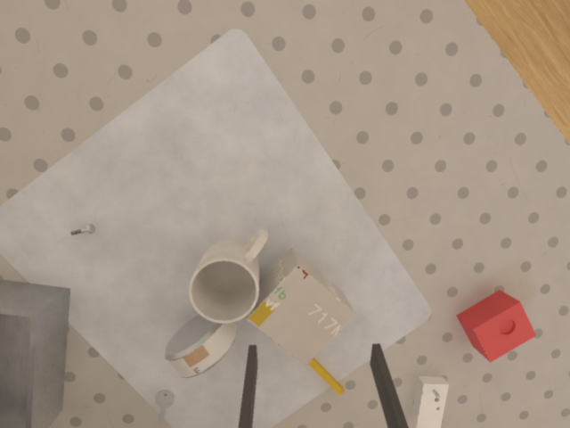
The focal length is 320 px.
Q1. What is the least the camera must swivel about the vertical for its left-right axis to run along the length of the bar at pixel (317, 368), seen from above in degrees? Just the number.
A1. 49

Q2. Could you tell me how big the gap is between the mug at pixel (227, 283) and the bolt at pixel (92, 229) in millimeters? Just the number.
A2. 133

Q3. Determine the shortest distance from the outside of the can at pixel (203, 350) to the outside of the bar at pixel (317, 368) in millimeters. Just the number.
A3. 118

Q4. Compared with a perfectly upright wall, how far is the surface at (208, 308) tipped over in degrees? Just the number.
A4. 0

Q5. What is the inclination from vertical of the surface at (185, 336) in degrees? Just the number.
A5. 0

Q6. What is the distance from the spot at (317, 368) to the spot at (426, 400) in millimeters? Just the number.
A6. 169

